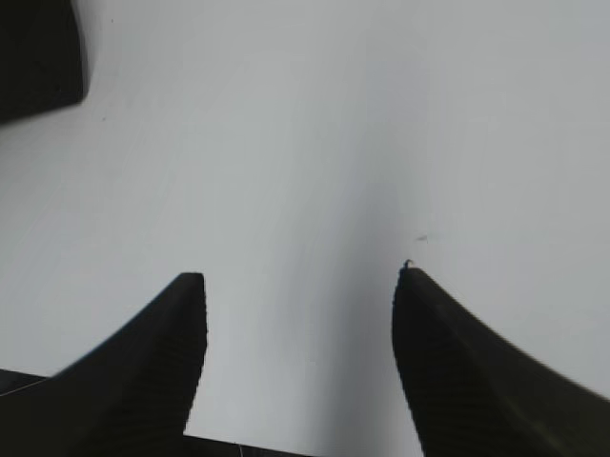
The Euclidean distance from the gripper fingertips to the bag @ (38, 52) is 332 mm.
